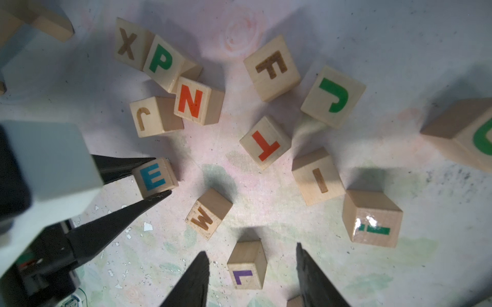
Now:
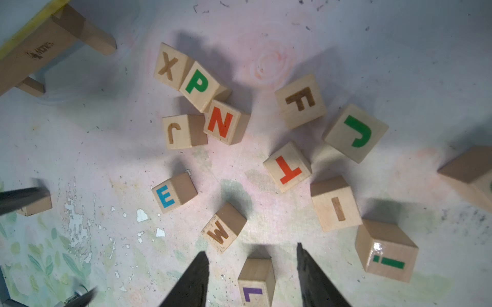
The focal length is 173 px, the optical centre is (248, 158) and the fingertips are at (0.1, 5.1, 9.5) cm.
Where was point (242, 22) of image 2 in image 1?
out of view
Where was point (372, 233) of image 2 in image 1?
[357, 202]
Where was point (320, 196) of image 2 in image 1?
[301, 169]
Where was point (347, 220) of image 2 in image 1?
[329, 191]
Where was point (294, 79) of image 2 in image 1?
[264, 44]
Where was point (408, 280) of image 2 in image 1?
[394, 245]
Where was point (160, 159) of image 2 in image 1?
[137, 150]
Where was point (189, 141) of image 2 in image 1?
[161, 126]
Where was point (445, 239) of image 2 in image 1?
[431, 201]
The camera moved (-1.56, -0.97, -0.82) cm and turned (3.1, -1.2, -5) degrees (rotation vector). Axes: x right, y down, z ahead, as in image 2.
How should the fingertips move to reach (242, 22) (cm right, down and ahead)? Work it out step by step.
Same point in image 1: out of view, so can't triangulate
Depth ≈ 15.9 cm
Right of the camera ≈ -0.6 cm
Down from the camera ≈ -11.7 cm
From the fingertips = (right, down, depth) - fingertips = (-0.6, -11.7, 15.9) - (0.1, 5.1, 9.5) = (-0.7, -16.8, 6.4) cm
Between the fingers? no
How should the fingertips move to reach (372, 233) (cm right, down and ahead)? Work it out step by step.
Same point in image 1: (357, 202)
Lens distortion: small
Without the rotation = (357, 202) rotated by (-3.1, 1.2, 5) degrees = (359, 223)
Disparity in x = 359 - 372 = -13 px
Pixels from centre = 359 - 248 = 111 px
Depth = (focal length × move right - pixels from centre × move ahead) / disparity = (173 × (-1.56) - 111 × (-0.82)) / (-13) = (-269.88 - (-91.02)) / (-13) = -178.86 / (-13) = 13.8 cm
Right of the camera ≈ 9.9 cm
Down from the camera ≈ 5.6 cm
From the fingertips = (right, down, depth) - fingertips = (9.9, 5.6, 13.8) - (0.1, 5.1, 9.5) = (9.8, 0.5, 4.3) cm
Between the fingers? no
